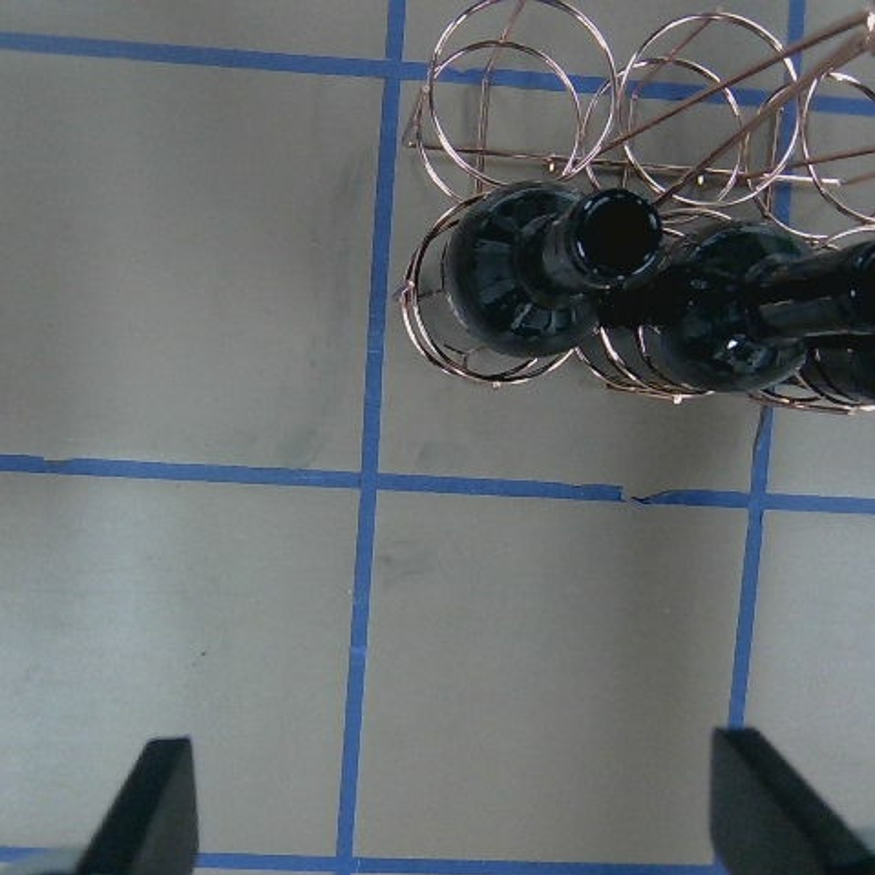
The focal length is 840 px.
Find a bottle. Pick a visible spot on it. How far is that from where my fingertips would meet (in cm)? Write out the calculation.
Where the fingertips would meet: at (448, 750), depth ~ 16.0 cm
Bottle: at (536, 251), depth ~ 31.5 cm
Ahead = object depth - fingertip depth = 31.5 - 16.0 = 15.5 cm
Right of the fingertips ~ 4.3 cm
Down from the fingertips ~ -12.8 cm
Straight-line distance = sqrt(ahead**2 + right**2 + down**2) = sqrt(15.5**2 + 4.3**2 + (-12.8)**2) = 20.6 cm
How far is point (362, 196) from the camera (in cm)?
49.1
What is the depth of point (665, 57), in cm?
49.4
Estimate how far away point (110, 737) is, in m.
0.508
